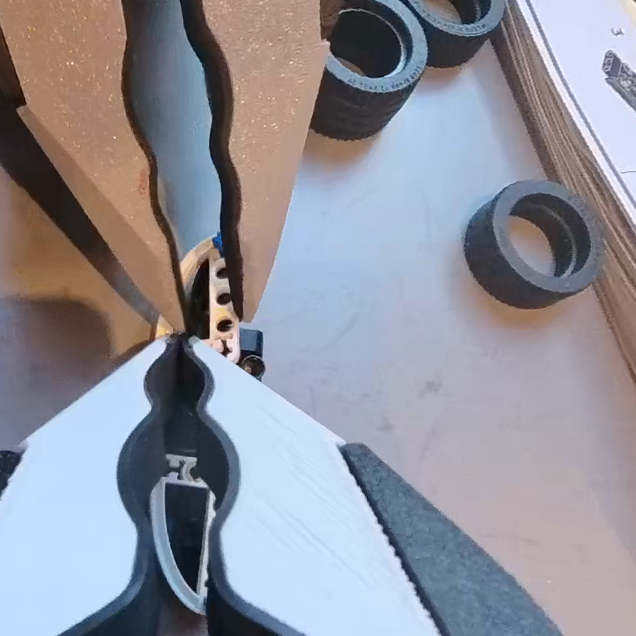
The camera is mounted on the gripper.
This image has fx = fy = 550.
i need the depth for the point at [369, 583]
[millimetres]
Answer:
Somewhere near 72 millimetres.
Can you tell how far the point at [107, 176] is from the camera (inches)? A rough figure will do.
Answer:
5 inches from the camera.
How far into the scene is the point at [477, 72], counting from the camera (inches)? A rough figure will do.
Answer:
10 inches from the camera.
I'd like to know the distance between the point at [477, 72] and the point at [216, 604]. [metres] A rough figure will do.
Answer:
Around 0.23 metres, point to point.
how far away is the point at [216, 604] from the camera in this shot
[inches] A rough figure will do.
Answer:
Depth: 3 inches.
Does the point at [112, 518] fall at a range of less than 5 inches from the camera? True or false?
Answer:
true
